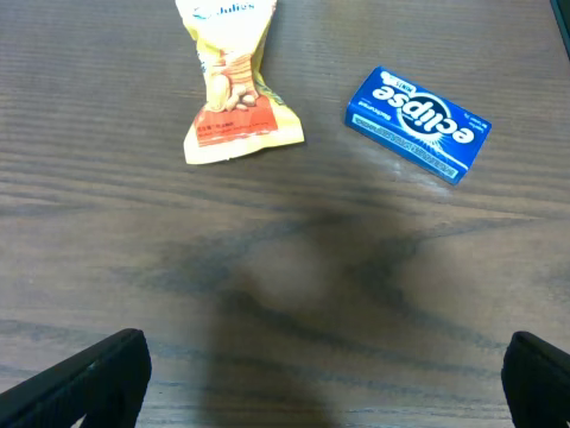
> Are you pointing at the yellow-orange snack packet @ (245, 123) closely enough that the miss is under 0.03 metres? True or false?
False
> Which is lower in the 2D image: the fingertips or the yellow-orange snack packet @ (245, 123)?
The fingertips
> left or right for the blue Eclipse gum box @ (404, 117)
right
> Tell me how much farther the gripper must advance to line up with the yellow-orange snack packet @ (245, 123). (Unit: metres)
0.140
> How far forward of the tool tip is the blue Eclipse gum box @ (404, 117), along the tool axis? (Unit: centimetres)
14.7
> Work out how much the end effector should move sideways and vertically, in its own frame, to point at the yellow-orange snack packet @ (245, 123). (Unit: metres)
left 0.042 / up 0.024
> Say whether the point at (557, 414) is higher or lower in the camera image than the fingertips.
Lower
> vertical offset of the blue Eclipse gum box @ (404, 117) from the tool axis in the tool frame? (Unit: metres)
up 0.026
